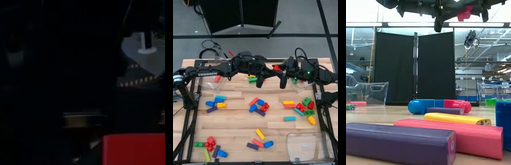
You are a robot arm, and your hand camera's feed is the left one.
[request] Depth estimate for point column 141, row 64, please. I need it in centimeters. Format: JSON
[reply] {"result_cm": 361.9}
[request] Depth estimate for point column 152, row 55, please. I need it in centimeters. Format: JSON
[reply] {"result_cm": 391.5}
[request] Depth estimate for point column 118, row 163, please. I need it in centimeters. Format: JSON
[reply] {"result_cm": 7.4}
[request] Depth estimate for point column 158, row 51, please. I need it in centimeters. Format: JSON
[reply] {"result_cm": 399.0}
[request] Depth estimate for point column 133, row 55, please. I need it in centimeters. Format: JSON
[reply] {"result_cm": 399.8}
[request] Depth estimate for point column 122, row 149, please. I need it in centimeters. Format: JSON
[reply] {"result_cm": 7.8}
